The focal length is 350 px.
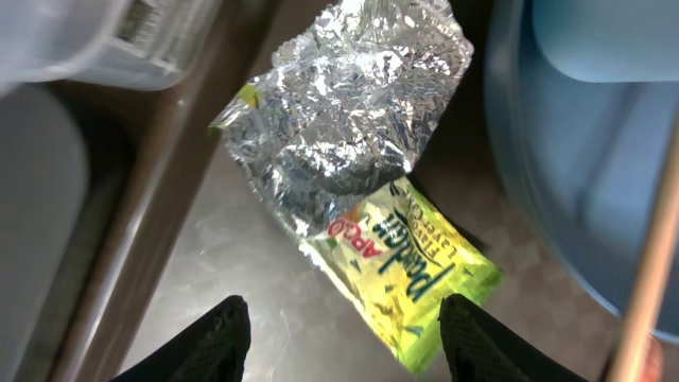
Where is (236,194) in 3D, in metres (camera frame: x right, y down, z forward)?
(-0.042, 0.001, 0.137)

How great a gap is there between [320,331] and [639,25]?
0.15 metres

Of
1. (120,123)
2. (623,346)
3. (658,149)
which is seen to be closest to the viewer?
(623,346)

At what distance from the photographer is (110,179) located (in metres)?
0.13

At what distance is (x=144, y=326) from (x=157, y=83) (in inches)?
3.87

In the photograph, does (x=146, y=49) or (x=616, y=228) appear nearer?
(x=146, y=49)

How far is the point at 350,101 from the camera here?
0.13m

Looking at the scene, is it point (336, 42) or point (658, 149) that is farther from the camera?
point (658, 149)

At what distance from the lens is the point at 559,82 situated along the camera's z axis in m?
0.14

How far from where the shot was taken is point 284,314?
14.8 cm

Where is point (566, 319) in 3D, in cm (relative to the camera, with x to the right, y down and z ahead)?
(11.0, 6.3, 16.8)

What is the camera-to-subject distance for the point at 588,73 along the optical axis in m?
0.12

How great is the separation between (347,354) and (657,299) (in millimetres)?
115

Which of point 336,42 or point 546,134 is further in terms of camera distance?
point 546,134

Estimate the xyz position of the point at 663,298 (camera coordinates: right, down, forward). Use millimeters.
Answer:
(122, 41, 130)

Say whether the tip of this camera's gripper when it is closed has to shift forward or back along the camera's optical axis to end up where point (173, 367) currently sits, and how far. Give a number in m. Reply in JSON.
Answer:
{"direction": "back", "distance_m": 0.037}

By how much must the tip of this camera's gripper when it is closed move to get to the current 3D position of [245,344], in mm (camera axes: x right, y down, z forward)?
(-26, 9, 0)

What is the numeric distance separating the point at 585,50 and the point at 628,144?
0.215 ft

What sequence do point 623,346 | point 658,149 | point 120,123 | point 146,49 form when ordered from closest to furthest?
point 146,49
point 623,346
point 120,123
point 658,149

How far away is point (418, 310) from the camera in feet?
0.42

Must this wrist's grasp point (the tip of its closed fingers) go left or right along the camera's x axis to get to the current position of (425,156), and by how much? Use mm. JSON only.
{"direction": "right", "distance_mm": 36}

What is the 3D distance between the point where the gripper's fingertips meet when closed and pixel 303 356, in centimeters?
7.2

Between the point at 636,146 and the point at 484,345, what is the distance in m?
0.14

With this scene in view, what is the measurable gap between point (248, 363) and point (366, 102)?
121 mm

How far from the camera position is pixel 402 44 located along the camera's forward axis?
12.3cm

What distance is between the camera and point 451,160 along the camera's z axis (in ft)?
0.48

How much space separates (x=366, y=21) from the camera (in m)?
0.12
